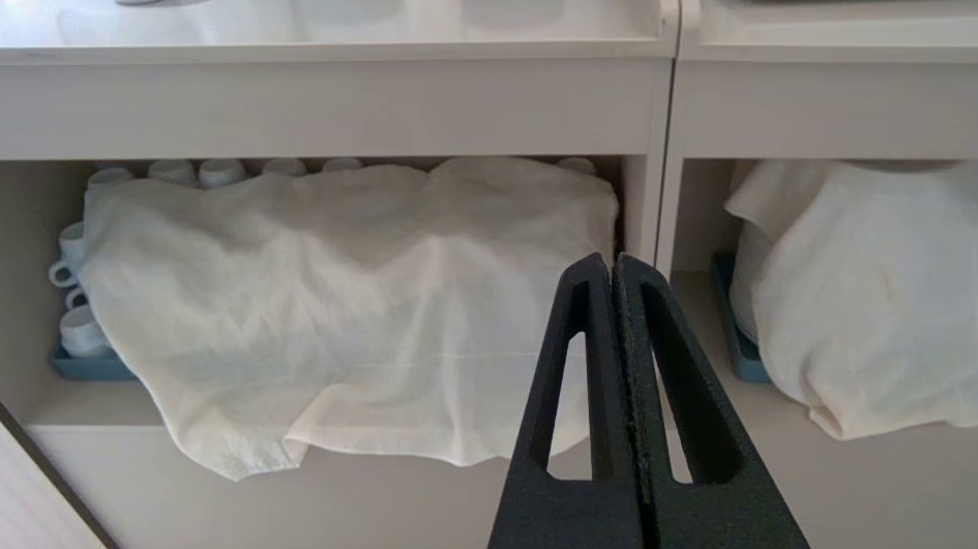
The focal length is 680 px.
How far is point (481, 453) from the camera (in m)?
0.87
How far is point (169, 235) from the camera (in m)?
0.88
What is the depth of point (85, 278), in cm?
87.7
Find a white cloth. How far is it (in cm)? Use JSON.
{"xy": [325, 302], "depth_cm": 84.9}
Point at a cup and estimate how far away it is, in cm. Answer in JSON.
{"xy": [62, 273], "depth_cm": 93.5}
